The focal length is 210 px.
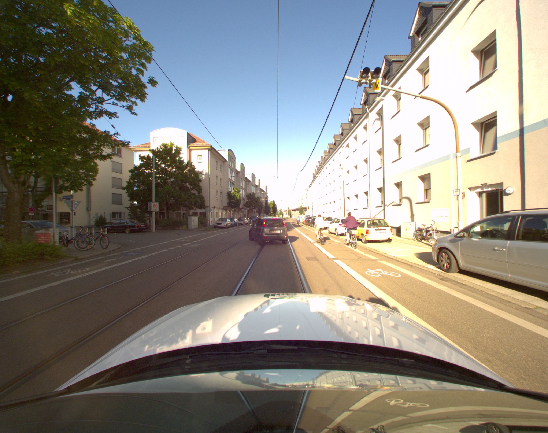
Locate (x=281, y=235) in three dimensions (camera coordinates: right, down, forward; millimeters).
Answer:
(197, 1067, 10913)

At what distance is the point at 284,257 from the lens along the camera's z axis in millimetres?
7592

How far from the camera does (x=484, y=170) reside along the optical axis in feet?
26.7

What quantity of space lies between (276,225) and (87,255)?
8173 mm

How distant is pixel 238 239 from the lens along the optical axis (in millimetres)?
14216

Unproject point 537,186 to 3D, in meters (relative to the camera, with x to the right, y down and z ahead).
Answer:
(8.09, -0.88, 6.38)

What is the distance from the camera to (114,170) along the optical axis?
115 feet

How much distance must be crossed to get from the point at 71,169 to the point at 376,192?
734 inches

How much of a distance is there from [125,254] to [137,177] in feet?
73.9

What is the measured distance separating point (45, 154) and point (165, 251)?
16.7 feet

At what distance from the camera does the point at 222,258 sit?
7467 mm

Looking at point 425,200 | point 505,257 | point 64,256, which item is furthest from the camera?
point 425,200

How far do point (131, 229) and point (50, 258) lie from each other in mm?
15521

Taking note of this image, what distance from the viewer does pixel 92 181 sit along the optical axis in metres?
31.3

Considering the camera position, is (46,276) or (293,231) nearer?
(46,276)

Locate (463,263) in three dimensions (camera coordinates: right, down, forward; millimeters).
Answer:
(4546, 1175, 5010)

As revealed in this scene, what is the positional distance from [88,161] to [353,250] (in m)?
12.0

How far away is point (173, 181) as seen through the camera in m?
31.4

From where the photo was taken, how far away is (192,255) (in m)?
8.23

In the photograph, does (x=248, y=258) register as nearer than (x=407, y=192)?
Yes

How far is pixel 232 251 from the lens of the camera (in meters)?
9.18

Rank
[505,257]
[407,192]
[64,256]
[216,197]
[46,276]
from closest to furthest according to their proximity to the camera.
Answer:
[505,257] < [46,276] < [64,256] < [407,192] < [216,197]
